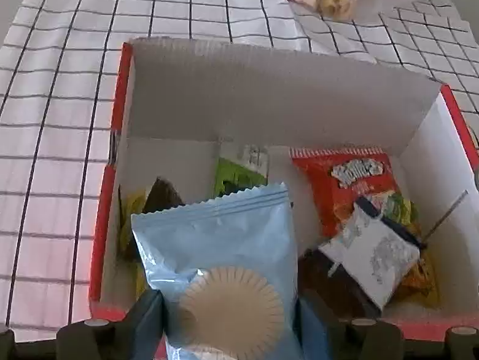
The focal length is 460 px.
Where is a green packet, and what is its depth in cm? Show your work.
Pixel: (242, 165)
Opposite edges: (216, 168), (267, 174)
Size in the image = √((267 − 216)² + (174 − 168)²) = 51 px
Physical size ≈ 4.4 cm
Depth = focal length × physical size / size in the image = 460 × 4.4 / 51 = 39.7 cm
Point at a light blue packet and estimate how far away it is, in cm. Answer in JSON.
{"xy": [239, 234], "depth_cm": 15.2}
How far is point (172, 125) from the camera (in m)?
0.404
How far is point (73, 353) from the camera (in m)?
0.085
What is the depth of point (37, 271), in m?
0.325
